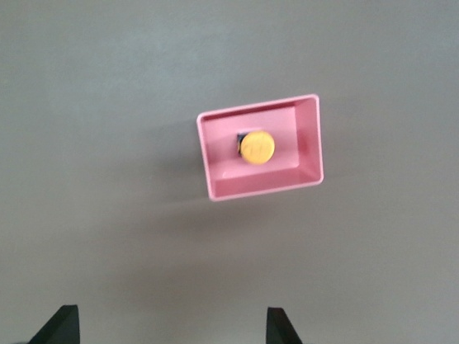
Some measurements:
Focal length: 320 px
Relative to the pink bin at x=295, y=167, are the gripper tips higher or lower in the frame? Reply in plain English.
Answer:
In the frame, the gripper tips appear lower than the pink bin at x=295, y=167.
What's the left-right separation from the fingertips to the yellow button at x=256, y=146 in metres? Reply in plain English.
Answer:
Just about 0.082 metres to the right.
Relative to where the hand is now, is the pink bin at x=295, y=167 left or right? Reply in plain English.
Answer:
Right!
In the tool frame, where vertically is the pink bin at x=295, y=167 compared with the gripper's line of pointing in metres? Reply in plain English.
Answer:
A correction of 0.071 metres up.
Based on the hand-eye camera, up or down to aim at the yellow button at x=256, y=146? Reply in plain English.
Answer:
Go up.
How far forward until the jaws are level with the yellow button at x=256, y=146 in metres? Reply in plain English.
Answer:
Around 0.222 metres to go.
